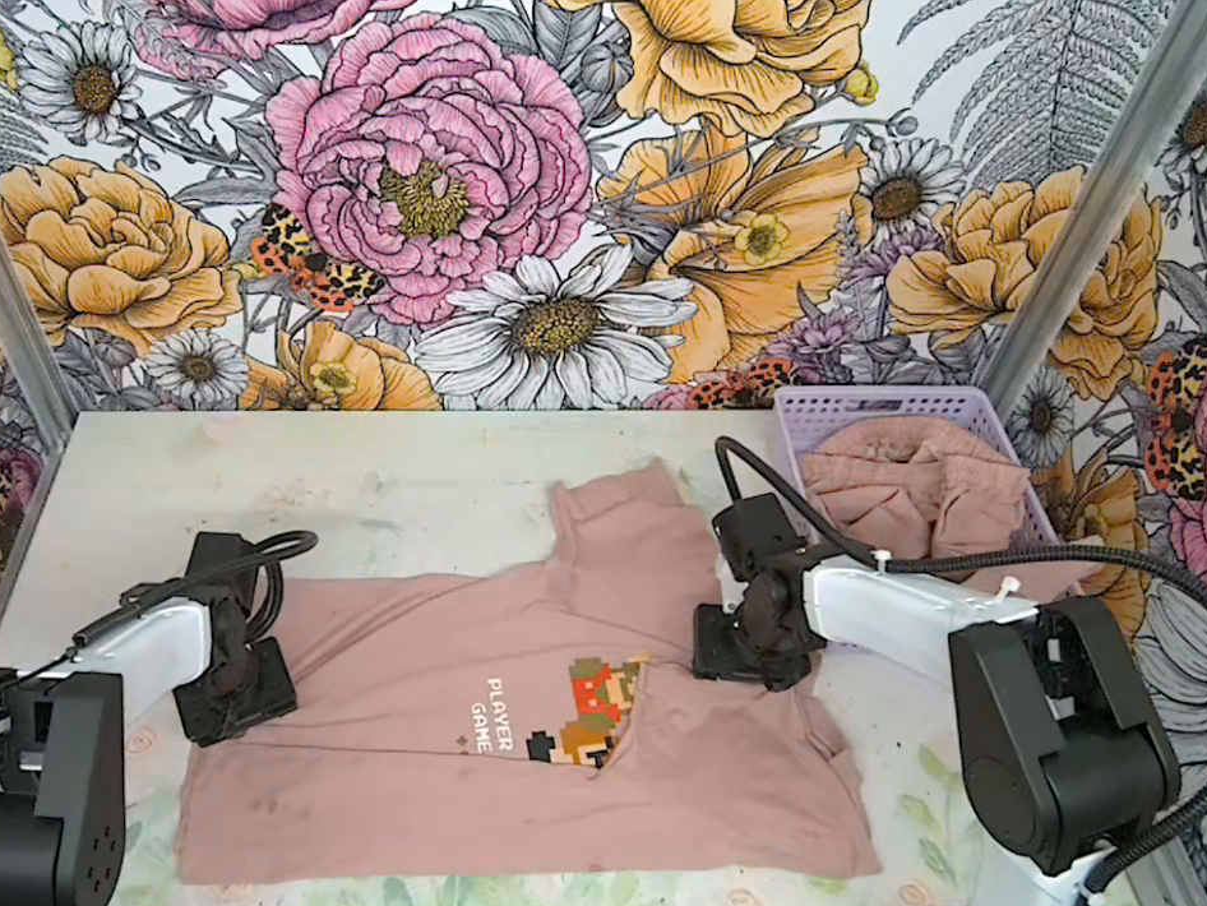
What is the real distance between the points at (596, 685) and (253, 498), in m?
0.468
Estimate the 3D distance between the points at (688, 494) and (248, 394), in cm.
57.3
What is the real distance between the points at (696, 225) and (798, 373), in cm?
28.0
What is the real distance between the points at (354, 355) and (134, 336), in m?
0.265
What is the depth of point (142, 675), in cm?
60.1
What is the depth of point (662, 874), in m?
0.872
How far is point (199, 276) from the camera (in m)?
1.115
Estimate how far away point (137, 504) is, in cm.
114.7
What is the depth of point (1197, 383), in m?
0.919
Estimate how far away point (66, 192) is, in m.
1.032
